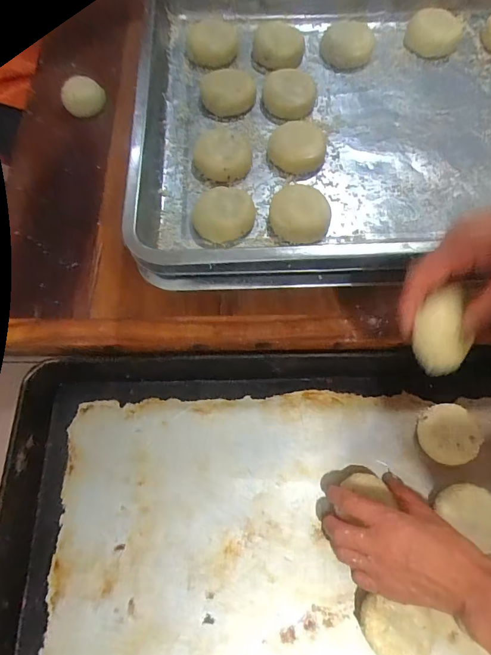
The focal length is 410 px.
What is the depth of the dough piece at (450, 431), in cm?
42.3
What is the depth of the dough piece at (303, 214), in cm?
39.8
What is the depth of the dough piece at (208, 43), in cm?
50.0
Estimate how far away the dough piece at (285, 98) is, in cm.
46.6
